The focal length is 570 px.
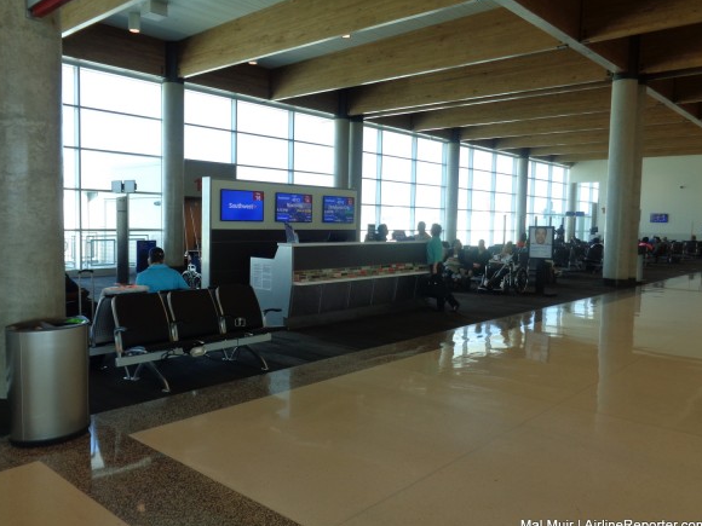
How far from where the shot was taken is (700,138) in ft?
96.8

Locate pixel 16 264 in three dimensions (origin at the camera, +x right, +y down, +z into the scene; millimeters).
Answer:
(-2786, 10, 4674)

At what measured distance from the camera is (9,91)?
4.58 m

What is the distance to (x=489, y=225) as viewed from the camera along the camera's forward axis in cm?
3350

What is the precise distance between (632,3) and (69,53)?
12838 mm

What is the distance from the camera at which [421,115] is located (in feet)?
81.4

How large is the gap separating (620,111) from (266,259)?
1117 centimetres

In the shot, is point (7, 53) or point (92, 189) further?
point (92, 189)

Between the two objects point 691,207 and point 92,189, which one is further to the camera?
point 691,207

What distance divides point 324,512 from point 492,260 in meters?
12.6

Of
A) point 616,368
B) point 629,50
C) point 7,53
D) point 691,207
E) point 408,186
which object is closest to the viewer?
point 7,53

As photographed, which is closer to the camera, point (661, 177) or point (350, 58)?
point (350, 58)

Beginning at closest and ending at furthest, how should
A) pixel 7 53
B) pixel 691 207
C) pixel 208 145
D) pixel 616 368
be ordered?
1. pixel 7 53
2. pixel 616 368
3. pixel 208 145
4. pixel 691 207

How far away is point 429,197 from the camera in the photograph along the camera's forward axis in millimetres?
28278

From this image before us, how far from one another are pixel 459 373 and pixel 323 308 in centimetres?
359

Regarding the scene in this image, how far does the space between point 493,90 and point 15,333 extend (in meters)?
16.0

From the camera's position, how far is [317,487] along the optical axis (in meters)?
3.37

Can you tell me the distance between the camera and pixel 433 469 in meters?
3.65

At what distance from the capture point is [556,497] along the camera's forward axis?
10.8 ft

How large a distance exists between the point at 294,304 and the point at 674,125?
960 inches

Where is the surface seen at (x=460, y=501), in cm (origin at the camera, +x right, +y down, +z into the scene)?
(62, 135, 324)

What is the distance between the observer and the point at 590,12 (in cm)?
1247

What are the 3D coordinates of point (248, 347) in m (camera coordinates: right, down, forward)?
(-1.14, 0.94, 6.32)
